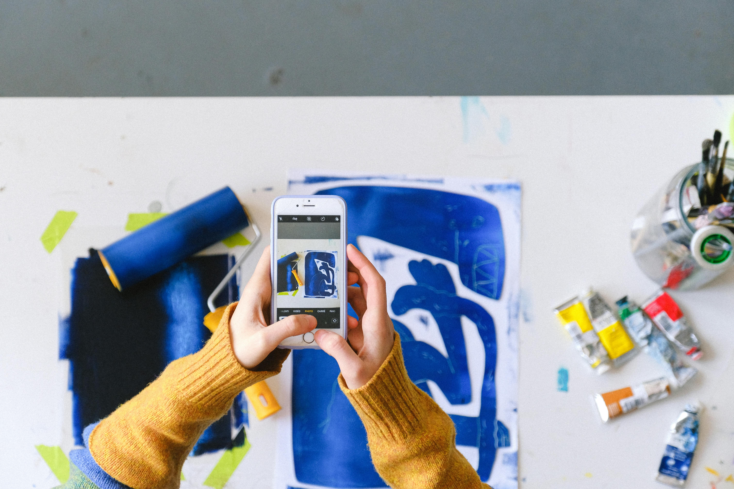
Which is at a greater distance from the camera, the white smartphone at [308, 262] or the blue paint roller at [178, 240]?
the blue paint roller

Which is at a greater distance from the camera, the yellow plastic tool at [255, 389] or the point at [316, 11]?
the point at [316, 11]

What is the distance between the camera and the point at [9, 310]?
68.3 centimeters

